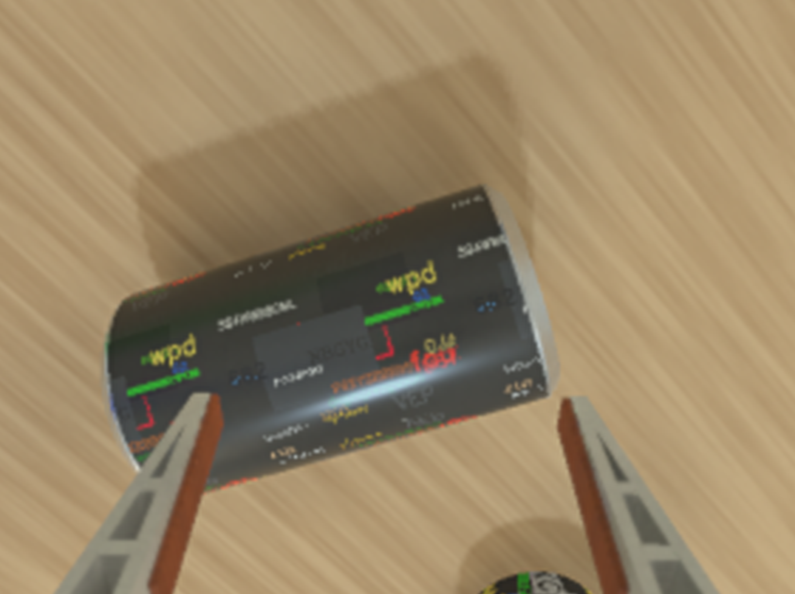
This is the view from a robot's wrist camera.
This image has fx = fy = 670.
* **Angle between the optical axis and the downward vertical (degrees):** 21 degrees
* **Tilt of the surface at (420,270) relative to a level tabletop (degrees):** 43 degrees
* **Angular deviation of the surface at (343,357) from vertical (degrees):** 76 degrees
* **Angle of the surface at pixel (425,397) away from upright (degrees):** 72 degrees
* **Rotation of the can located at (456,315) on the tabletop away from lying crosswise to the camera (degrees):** 18 degrees
